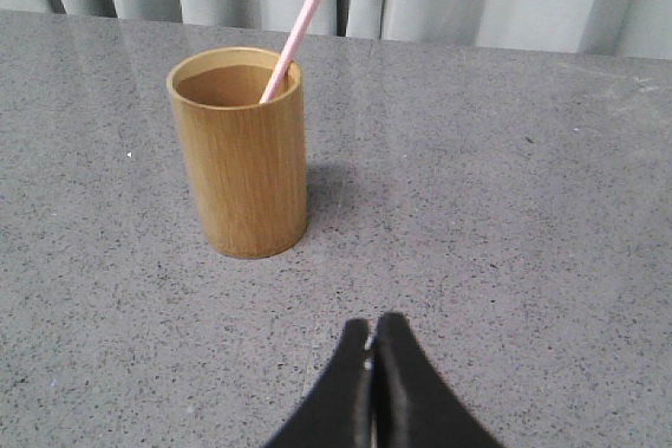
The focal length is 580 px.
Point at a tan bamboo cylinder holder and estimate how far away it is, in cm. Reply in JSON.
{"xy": [242, 144], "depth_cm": 35.3}
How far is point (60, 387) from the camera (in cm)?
34.3
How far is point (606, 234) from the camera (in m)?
0.460
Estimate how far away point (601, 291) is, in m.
0.415
